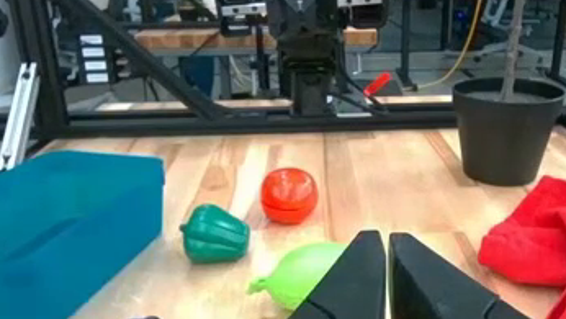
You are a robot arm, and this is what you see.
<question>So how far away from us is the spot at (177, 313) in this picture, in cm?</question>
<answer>38.9 cm</answer>
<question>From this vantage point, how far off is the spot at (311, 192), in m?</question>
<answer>0.498 m</answer>
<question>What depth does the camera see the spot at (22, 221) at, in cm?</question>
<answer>49.7 cm</answer>
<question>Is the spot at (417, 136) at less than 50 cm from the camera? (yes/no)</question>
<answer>No</answer>
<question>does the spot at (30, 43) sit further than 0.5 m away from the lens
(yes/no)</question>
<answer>Yes</answer>
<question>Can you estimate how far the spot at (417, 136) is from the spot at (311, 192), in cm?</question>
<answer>27.5 cm</answer>
